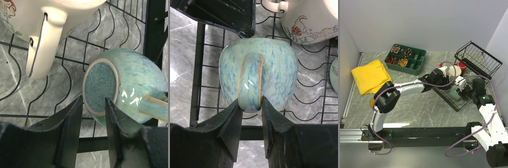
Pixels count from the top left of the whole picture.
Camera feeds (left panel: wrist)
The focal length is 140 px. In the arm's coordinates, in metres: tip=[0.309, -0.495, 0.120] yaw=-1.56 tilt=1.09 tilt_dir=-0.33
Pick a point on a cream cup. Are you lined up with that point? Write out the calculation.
Cream cup: pixel (57, 8)
Going straight down, the gripper lands at: (64, 99)
Gap right in the picture ≈ -0.051 m
Gap up in the picture ≈ 0.069 m
Picture right, in the arm's axes = (cos(yaw), sin(yaw)) = (cos(-1.56), sin(-1.56)) = (0.011, -1.000)
Picture up, in the arm's axes = (-sin(yaw), cos(yaw)) = (1.000, 0.011)
Move = gap right × picture right + gap up × picture up = -0.051 × (0.011, -1.000) + 0.069 × (1.000, 0.011) = (0.068, 0.052) m
Target = tip + move = (0.309, -0.495) + (0.068, 0.052) = (0.377, -0.443) m
Length of the move = √(0.068² + 0.052²) = 0.086 m
Lined up (within 0.02 m)? 0.086 ≥ 0.02, so no
